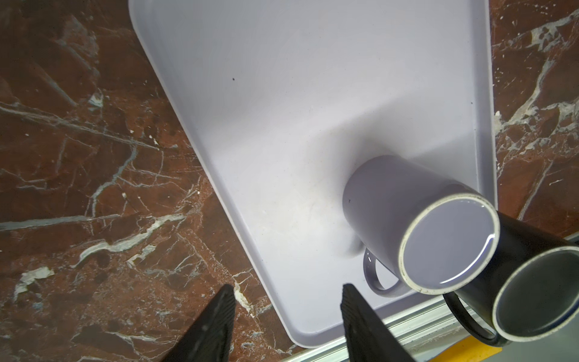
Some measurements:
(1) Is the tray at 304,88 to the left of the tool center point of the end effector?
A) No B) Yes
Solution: A)
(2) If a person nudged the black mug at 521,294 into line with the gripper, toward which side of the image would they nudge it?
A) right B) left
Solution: B)
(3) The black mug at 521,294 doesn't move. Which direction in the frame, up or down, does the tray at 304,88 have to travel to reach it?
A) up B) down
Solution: B)
